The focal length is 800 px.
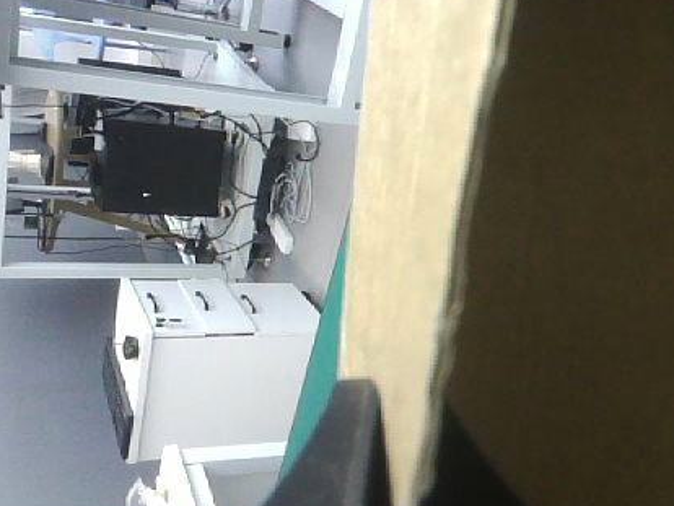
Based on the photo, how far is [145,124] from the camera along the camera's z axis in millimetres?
2816

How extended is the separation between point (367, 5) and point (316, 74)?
2.012ft

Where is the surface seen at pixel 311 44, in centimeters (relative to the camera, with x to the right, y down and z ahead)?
(-8.5, -70.8, 271.5)

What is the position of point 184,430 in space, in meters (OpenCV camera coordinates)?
(-0.439, 0.514, 2.389)

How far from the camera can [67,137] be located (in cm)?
325.7

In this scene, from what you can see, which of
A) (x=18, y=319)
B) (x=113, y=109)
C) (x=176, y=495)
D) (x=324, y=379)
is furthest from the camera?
(x=18, y=319)

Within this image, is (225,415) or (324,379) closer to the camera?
(324,379)

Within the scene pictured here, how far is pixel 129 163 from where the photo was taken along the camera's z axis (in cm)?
284.9

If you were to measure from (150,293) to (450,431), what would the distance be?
2514 mm

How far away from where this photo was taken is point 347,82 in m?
2.193

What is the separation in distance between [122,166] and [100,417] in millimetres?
1165

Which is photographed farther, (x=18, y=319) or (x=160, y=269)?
(x=18, y=319)

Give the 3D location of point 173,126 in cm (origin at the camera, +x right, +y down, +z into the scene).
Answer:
(-57.5, -45.0, 286.1)

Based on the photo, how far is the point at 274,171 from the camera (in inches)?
120.26

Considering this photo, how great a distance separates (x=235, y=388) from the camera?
242.2cm

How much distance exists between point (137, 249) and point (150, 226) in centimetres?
23.6

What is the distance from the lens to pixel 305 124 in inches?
114.34

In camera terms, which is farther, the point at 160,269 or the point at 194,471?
the point at 160,269

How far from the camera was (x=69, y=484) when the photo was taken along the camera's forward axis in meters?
3.072

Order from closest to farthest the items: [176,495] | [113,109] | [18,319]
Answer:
1. [176,495]
2. [113,109]
3. [18,319]

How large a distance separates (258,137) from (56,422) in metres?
1.431

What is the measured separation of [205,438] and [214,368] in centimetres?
22.6

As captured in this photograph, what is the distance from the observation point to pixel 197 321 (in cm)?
241.2
